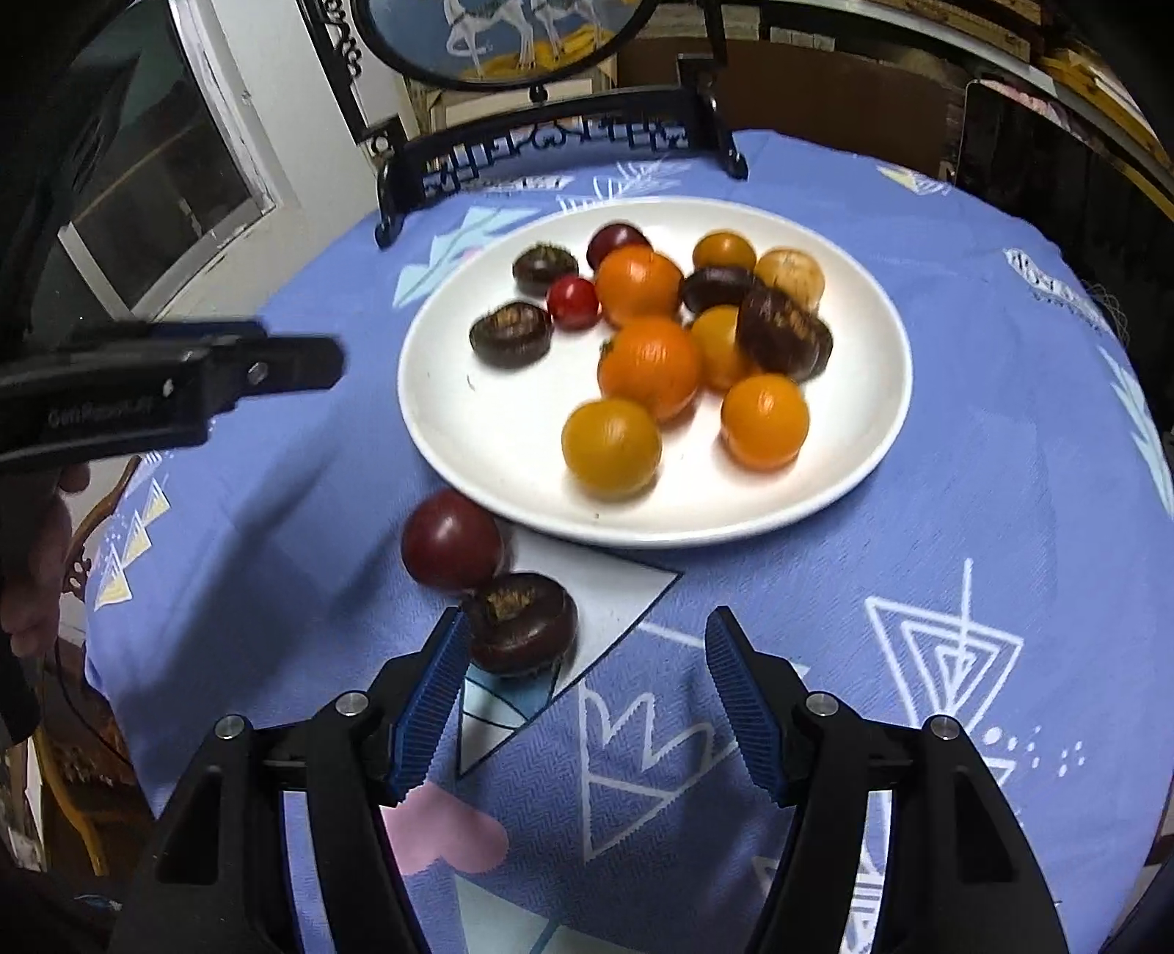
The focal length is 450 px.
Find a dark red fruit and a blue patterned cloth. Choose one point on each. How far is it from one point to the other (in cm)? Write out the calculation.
Dark red fruit: pixel (452, 540), depth ≈ 15.4 cm
Blue patterned cloth: pixel (954, 588), depth ≈ 13.9 cm
Difference across the image ≈ 20.1 cm
Depth difference = 15.4 − 13.9 = 1.5 cm
Total distance = √(difference across the image² + depth difference²) = √(20.1² + 1.5²) = 20.2 cm
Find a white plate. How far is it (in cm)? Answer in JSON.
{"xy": [866, 456], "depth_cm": 14.2}
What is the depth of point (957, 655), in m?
0.126
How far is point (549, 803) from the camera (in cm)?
13.0
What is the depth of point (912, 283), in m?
0.234
